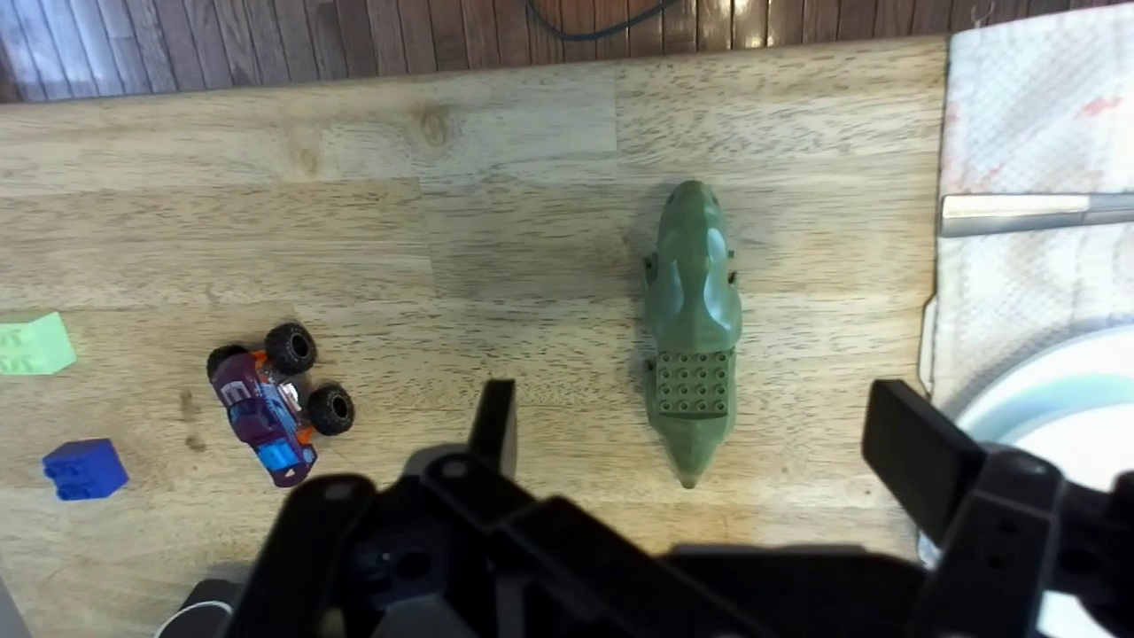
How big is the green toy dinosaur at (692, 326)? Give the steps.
True span ≈ 14.5 cm
Endpoints: (692, 181), (694, 485)
Span in pixels = √((694 - 692)² + (485 - 181)²) = 304 px
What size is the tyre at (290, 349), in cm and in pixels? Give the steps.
True span ≈ 2.7 cm
Endpoints: (279, 326), (302, 372)
Span in pixels = √((302 - 279)² + (372 - 326)²) = 51 px
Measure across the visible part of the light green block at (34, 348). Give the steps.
True span ≈ 3.0 cm
Endpoints: (29, 323), (39, 374)
Span in pixels = √((39 - 29)² + (374 - 323)²) = 52 px
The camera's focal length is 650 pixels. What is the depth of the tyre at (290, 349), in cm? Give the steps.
Depth = focal length × true span / span in pixels = 650 × 2.7 / 51 = 34.4 cm
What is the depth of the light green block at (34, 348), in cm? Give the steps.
Depth = focal length × true span / span in pixels = 650 × 3.0 / 52 = 37.5 cm
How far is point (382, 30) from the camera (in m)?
1.180
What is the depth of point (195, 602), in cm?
39.5
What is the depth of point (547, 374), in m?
0.353
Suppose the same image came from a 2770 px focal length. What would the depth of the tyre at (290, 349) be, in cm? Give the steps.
Depth = focal length × true span / span in pixels = 2770 × 2.7 / 51 = 146.6 cm
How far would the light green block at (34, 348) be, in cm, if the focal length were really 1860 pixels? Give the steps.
Depth = focal length × true span / span in pixels = 1860 × 3.0 / 52 = 107.3 cm
